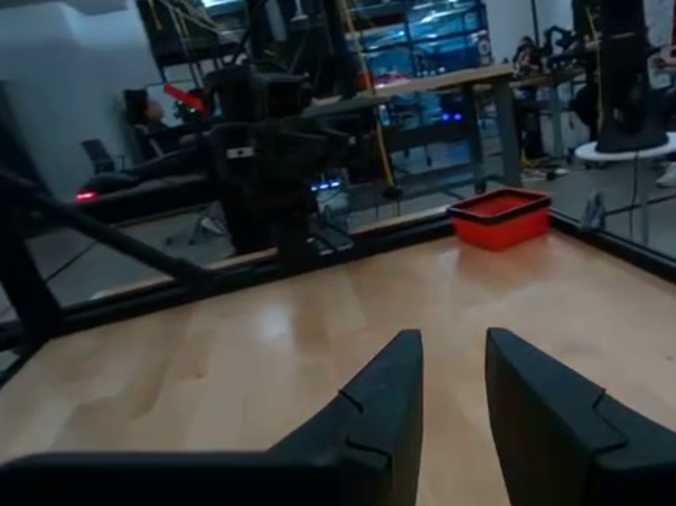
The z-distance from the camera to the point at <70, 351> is 0.680 metres.
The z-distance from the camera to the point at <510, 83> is 2.831 metres.
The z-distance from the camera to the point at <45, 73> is 4.895 metres.
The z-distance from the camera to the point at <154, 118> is 4.900 metres.
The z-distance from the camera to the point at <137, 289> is 0.798 metres.
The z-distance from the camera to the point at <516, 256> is 0.628 metres.
